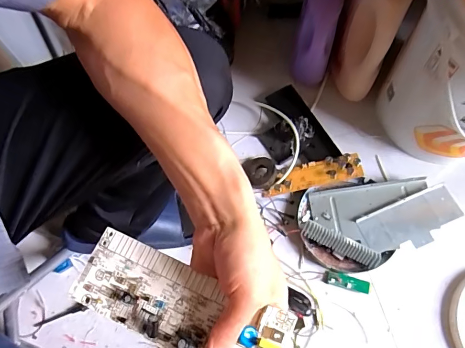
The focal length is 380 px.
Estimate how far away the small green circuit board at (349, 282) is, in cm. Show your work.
Endpoints: (323, 275), (370, 288)
True size ≈ 9.4 cm
Size in the image = √((370 - 323)² + (288 - 275)²) = 49 px
Depth = focal length × true size / size in the image = 380 × 9.4 / 49 = 72.9 cm
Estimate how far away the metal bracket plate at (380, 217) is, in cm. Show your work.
Endpoints: (301, 234), (463, 213)
True size ≈ 32.5 cm
Size in the image = √((463 - 301)² + (234 - 213)²) = 163 px
Depth = focal length × true size / size in the image = 380 × 32.5 / 163 = 75.8 cm
